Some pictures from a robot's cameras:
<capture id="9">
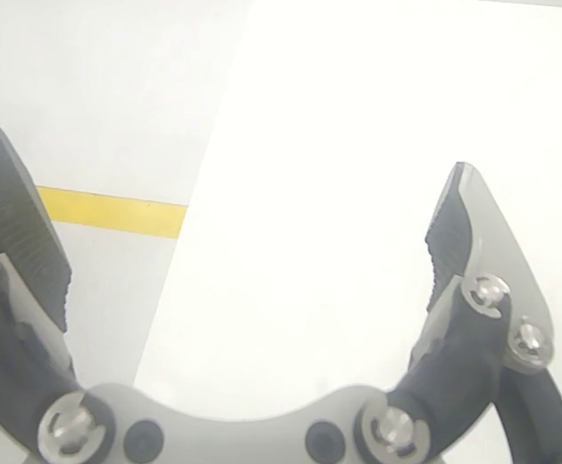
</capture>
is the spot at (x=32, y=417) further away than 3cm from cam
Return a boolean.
True
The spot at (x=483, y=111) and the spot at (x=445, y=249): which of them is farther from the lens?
The spot at (x=483, y=111).
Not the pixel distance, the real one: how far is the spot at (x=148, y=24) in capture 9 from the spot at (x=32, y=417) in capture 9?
184.2cm.
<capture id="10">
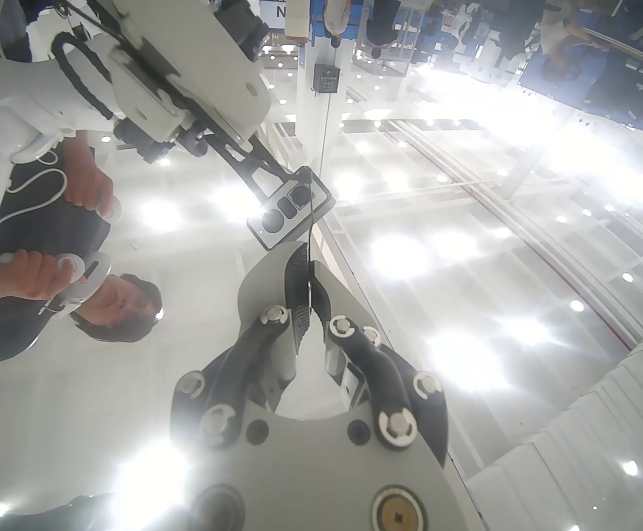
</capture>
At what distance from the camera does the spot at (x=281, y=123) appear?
734.9cm.
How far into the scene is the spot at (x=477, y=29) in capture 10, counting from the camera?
318.7cm.
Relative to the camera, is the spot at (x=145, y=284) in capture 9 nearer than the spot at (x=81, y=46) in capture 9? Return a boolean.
True
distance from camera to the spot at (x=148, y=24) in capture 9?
160.9cm.
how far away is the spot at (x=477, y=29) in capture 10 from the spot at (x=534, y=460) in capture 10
623.6cm.
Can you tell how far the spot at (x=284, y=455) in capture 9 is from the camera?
6.7cm.
